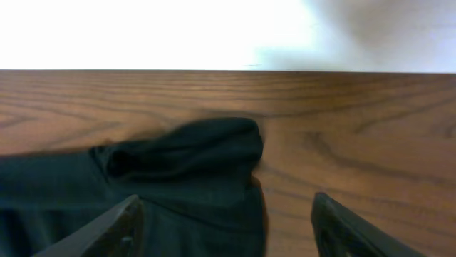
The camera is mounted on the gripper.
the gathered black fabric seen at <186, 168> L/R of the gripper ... Left
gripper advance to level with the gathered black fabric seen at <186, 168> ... 12.2 cm
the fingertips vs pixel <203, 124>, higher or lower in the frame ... Lower
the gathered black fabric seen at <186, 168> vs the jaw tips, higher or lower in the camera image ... Higher
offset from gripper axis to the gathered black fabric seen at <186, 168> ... 4.0 cm to the left, 6.3 cm down
